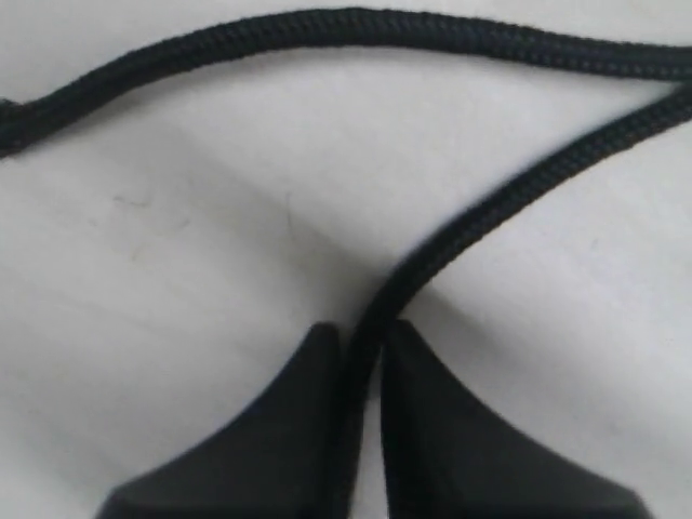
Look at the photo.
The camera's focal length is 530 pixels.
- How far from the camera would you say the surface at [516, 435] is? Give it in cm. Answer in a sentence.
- Seen from the camera, the surface at [516, 435] lies at a depth of 7.2cm.
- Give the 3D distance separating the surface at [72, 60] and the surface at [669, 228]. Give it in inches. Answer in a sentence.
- Taking depth into account, the surface at [72, 60] and the surface at [669, 228] are 5.0in apart.
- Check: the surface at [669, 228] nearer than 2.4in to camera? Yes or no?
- no
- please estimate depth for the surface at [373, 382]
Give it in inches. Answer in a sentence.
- From the lens, the surface at [373, 382] is about 4.7in away.
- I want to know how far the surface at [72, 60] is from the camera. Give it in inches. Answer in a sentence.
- The surface at [72, 60] appears at a camera distance of 4.3in.
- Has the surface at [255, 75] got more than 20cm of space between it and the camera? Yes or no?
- no
